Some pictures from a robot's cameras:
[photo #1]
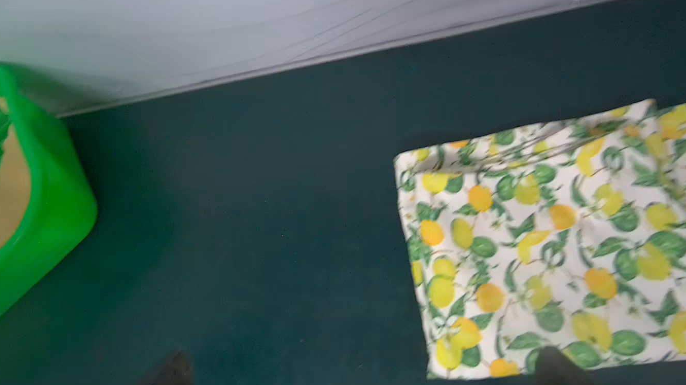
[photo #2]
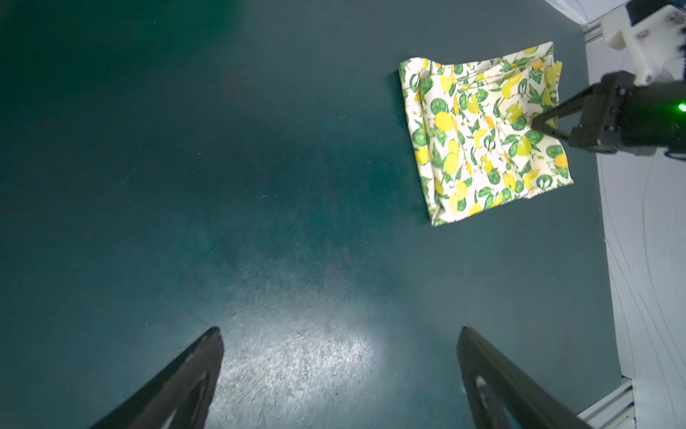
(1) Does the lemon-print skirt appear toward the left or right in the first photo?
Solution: Right
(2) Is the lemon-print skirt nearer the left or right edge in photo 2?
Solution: Right
